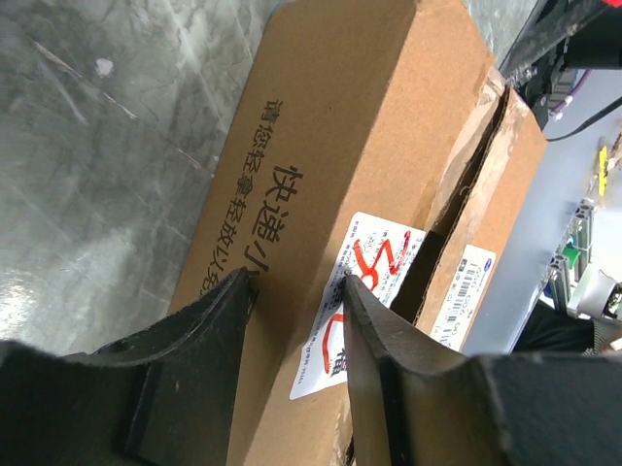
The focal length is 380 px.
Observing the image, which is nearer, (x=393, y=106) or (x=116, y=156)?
(x=393, y=106)

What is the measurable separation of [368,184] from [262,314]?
63 mm

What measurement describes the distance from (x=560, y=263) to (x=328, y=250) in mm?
793

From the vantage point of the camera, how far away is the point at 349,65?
5.34 inches

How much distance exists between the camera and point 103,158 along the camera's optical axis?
156 mm

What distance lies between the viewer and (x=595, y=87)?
588 millimetres

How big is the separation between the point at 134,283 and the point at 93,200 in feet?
0.149

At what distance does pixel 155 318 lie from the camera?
0.196 meters

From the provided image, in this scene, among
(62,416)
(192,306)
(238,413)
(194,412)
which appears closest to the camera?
(62,416)

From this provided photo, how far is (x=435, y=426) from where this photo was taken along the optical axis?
42mm

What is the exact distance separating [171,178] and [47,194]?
50mm

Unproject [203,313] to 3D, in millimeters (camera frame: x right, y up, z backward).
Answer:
(-27, -20, -98)

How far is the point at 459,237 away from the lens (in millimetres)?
183

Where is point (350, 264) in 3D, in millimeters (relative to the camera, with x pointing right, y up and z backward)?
(15, -11, -142)

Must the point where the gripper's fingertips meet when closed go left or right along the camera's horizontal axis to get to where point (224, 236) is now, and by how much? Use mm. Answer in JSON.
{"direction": "left", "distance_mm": 33}

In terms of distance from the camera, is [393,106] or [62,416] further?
[393,106]

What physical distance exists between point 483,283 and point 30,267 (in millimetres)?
225

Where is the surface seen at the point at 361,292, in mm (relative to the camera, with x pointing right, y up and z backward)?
(16, -18, -118)

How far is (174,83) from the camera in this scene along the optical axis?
0.542 ft

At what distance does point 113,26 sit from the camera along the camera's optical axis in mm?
143

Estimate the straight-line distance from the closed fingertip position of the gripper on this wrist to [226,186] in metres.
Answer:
0.061

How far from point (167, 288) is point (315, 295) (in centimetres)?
9.7

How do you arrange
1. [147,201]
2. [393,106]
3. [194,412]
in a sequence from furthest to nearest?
[147,201]
[393,106]
[194,412]

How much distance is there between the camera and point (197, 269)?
18.6cm

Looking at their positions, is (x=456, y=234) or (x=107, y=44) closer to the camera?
(x=107, y=44)

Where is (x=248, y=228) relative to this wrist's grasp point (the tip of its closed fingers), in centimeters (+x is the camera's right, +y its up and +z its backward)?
(-2.0, 2.1, -1.2)

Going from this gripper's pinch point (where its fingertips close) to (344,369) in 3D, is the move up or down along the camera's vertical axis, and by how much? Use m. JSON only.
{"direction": "down", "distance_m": 0.041}
